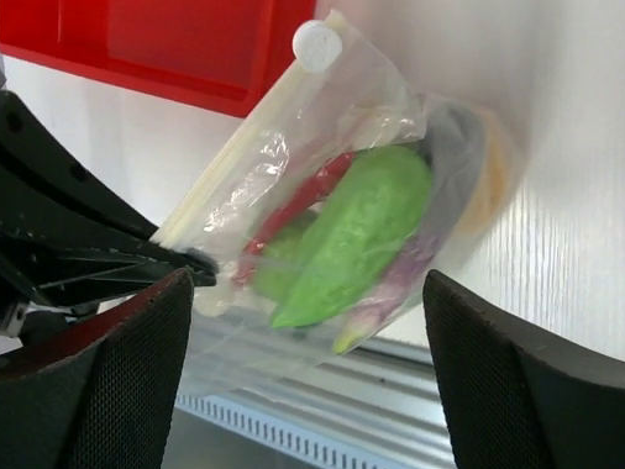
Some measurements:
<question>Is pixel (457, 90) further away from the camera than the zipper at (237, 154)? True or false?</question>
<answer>true</answer>
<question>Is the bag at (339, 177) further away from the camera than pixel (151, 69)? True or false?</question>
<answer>false</answer>
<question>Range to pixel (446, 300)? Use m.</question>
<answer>0.130</answer>
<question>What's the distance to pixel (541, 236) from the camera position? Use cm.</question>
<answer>34.6</answer>
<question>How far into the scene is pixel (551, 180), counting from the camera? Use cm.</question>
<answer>33.6</answer>
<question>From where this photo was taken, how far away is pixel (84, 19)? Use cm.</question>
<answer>58.6</answer>
